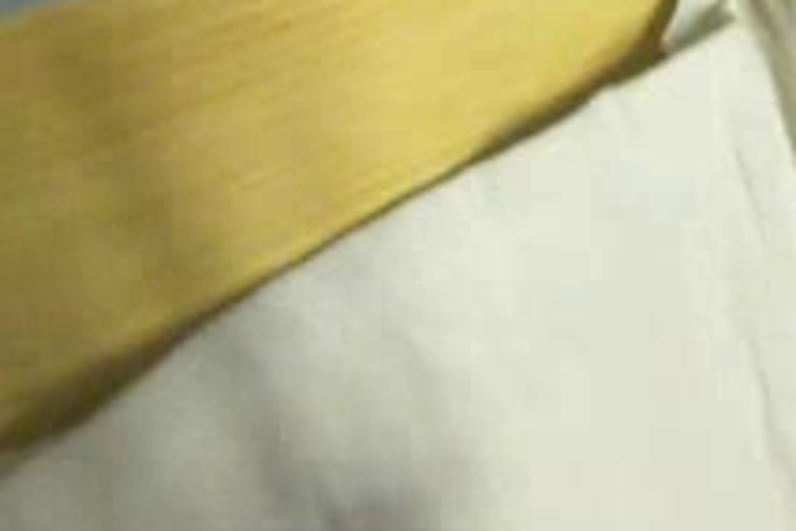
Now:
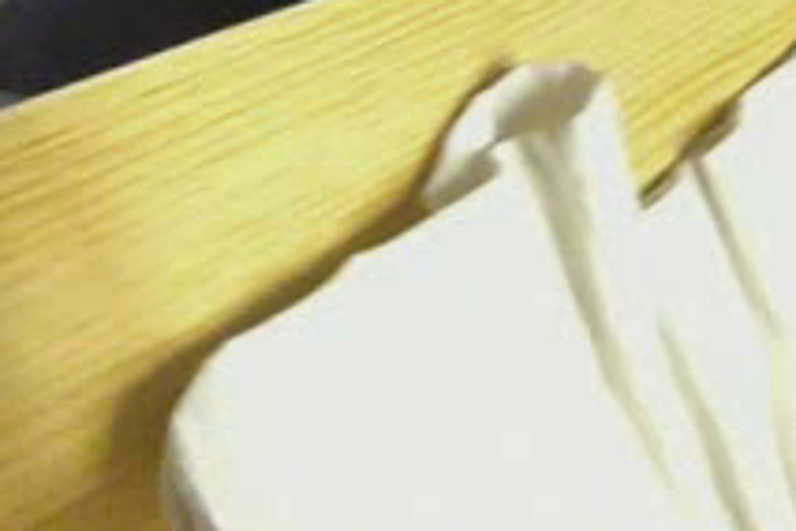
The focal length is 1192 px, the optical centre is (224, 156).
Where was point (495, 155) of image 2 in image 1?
[726, 7]
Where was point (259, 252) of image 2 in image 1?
[502, 86]
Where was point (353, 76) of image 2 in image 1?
out of view
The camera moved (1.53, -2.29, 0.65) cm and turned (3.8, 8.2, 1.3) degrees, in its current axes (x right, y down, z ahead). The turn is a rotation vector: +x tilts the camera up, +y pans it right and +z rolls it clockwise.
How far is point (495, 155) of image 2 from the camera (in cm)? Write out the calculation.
In image 1: (726, 7)
Lens distortion: too large to triangulate
Depth ≈ 28.0 cm
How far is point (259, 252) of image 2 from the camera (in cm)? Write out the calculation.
In image 1: (502, 86)
Lens distortion: too large to triangulate
Depth ≈ 25.1 cm
